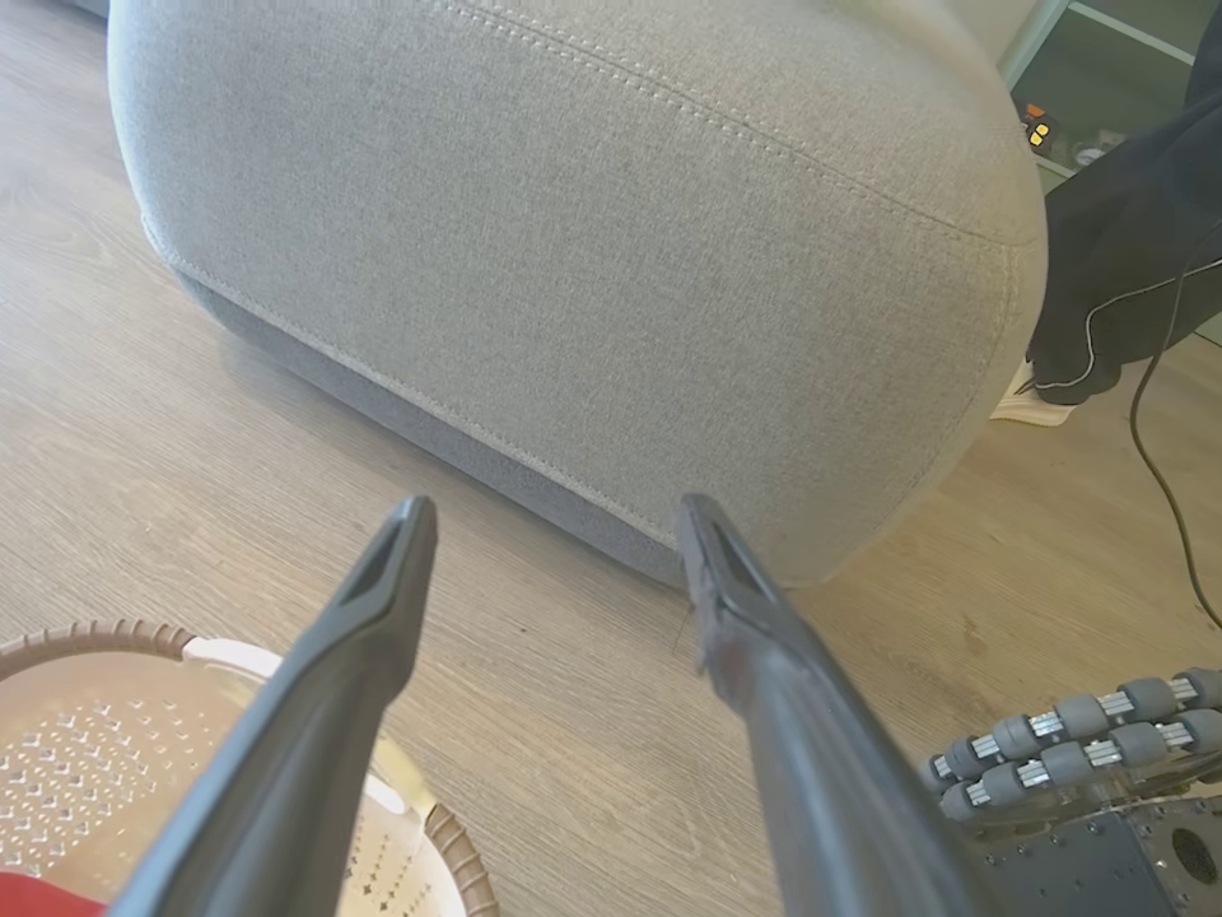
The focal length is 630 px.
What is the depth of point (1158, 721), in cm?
30.7
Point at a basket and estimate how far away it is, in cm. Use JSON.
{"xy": [27, 768], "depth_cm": 24.7}
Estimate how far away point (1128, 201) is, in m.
0.66
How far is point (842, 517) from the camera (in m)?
0.34
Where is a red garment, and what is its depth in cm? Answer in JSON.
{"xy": [22, 889], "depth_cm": 25.9}
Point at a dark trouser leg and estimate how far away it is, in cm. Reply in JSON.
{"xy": [1096, 301], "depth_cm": 72.4}
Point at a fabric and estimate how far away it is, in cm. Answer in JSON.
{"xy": [644, 224], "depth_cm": 28.5}
